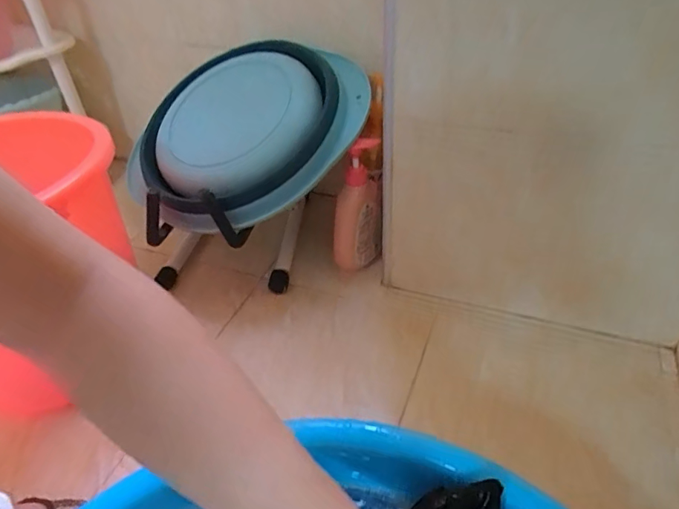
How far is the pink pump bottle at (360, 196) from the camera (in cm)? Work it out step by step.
Edge pixels: (356, 139), (356, 270)
Real span ≈ 21.5 cm
Span in the image = 270 − 139 = 131 px
Focal length ≈ 470 px
Depth = focal length × real span ÷ span in the image = 470 × 21.5 ÷ 131 = 77.1 cm
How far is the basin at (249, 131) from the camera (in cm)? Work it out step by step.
Edge pixels: (146, 235), (364, 71)
Real span ≈ 42.9 cm
Span in the image = √((364 − 146)² + (235 − 71)²) = 273 px
Depth = focal length × real span ÷ span in the image = 470 × 42.9 ÷ 273 = 73.9 cm
